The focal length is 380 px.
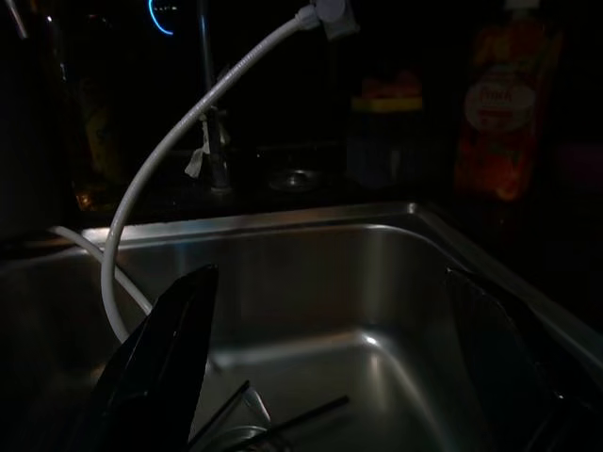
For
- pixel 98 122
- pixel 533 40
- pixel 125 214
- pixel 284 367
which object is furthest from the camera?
pixel 284 367

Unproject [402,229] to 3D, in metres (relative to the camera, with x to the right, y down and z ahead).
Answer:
(0.126, 0.010, 0.465)

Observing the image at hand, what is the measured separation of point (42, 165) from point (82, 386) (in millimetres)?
261

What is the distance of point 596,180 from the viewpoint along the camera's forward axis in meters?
0.386

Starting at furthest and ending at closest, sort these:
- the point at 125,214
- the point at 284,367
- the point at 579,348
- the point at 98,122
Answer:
the point at 284,367 → the point at 98,122 → the point at 125,214 → the point at 579,348

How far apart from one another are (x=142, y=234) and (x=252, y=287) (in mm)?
146

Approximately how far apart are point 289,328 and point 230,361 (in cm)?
8.9

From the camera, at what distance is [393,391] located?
44.9 centimetres

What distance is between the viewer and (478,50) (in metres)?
0.420

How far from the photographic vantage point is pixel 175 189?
1.700 ft

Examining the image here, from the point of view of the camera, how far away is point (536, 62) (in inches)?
15.34

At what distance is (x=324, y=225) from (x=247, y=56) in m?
0.211

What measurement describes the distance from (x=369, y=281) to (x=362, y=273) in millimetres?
15

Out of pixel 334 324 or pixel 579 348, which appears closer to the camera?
pixel 579 348

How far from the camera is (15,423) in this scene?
391 millimetres

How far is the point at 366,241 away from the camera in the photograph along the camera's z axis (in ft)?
1.567

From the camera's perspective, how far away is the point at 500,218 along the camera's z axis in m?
0.410

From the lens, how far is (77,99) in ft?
1.345

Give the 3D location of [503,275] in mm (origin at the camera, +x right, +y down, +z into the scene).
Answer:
(185, 49, 341)

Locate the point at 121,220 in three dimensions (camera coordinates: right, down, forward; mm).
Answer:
(-157, 0, 335)

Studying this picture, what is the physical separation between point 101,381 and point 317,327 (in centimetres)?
46.1

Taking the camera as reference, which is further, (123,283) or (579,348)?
(123,283)

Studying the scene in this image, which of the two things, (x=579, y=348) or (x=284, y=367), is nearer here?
(x=579, y=348)
